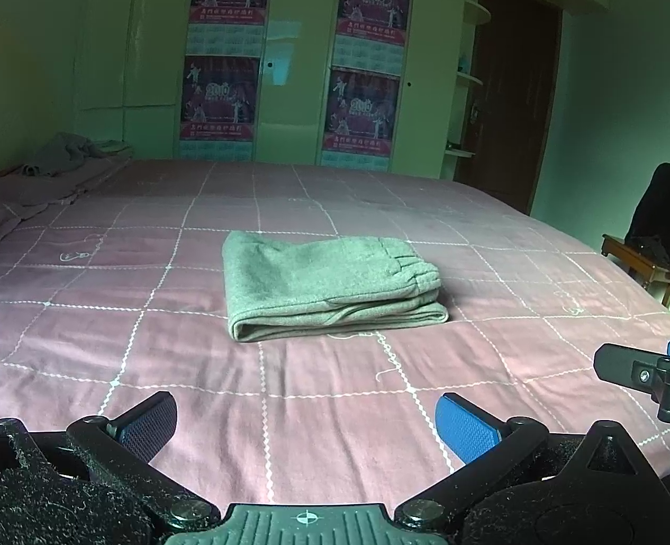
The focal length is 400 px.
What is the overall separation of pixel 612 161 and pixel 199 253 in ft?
9.201

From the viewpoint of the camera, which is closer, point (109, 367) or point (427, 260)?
point (109, 367)

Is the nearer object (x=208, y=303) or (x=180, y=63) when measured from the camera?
(x=208, y=303)

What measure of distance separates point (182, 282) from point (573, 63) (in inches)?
130.38

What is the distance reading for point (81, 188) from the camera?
2.953 feet

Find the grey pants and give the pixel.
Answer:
(334, 287)

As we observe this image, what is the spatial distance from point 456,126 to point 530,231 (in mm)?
1773

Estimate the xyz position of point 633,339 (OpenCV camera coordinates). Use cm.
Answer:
(53.7, 10.5, 55.0)

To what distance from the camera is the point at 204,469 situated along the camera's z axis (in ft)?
0.828

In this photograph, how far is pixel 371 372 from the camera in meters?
0.413

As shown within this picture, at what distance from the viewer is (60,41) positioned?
1.244 m

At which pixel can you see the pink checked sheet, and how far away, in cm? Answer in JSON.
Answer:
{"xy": [96, 348], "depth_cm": 37.3}

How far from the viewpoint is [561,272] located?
2.605 feet

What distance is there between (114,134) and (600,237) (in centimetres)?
310.6

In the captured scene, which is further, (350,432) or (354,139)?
(354,139)

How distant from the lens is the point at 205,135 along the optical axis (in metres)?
1.861

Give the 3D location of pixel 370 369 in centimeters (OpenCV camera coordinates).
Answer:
(3.9, 10.5, 41.8)

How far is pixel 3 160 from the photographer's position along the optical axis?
96.3 centimetres

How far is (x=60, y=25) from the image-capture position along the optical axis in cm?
119.8
